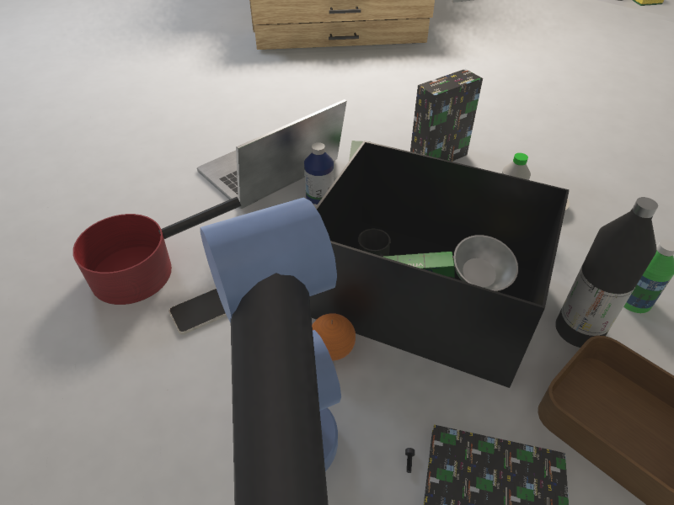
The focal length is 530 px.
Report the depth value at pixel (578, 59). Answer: about 1813 mm
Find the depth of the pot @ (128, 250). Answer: about 1150 mm
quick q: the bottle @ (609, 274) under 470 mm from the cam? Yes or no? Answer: no
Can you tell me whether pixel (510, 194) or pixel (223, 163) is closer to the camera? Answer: pixel (510, 194)
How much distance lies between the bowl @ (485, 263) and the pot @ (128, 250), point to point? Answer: about 754 mm
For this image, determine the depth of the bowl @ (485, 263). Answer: about 988 mm
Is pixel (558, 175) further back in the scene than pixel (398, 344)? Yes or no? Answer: yes
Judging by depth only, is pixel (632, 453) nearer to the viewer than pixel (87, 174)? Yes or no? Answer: yes
